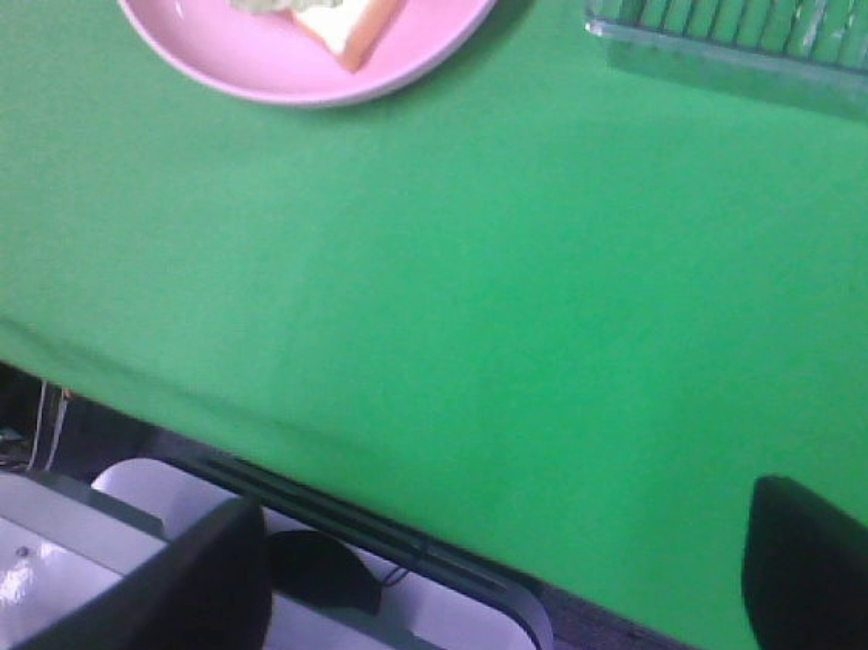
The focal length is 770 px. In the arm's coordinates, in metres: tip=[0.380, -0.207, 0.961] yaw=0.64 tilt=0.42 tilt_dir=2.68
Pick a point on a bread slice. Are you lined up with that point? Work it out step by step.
Bread slice: at (348, 27)
Where the gripper would land: (581, 418)
Error right in the picture ≈ -0.106 m
Error up in the picture ≈ 0.175 m
Picture right, in the arm's axes = (cos(yaw), sin(yaw)) = (cos(0.64), sin(0.64)) = (0.802, 0.597)
Picture up, in the arm's axes = (-sin(yaw), cos(yaw)) = (-0.597, 0.802)
Move = error right * picture right + error up * picture up = -0.106 * (0.802, 0.597) + 0.175 * (-0.597, 0.802) = (-0.189, 0.077) m
Target = tip + move = (0.380, -0.207) + (-0.189, 0.077) = (0.191, -0.130) m
Length of the move = sqrt((-0.189)^2 + 0.077^2) = 0.204 m
Lined up (within 0.02 m)? 0.204 >= 0.02, so no
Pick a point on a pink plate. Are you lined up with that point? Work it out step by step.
Pink plate: at (255, 57)
Where the gripper would land: (581, 418)
Error right in the picture ≈ -0.156 m
Error up in the picture ≈ 0.167 m
Picture right, in the arm's axes = (cos(yaw), sin(yaw)) = (cos(0.64), sin(0.64)) = (0.802, 0.597)
Picture up, in the arm's axes = (-sin(yaw), cos(yaw)) = (-0.597, 0.802)
Move = error right * picture right + error up * picture up = -0.156 * (0.802, 0.597) + 0.167 * (-0.597, 0.802) = (-0.225, 0.041) m
Target = tip + move = (0.380, -0.207) + (-0.225, 0.041) = (0.155, -0.166) m
Length of the move = sqrt((-0.225)^2 + 0.041^2) = 0.229 m
Lined up (within 0.02 m)? 0.229 >= 0.02, so no
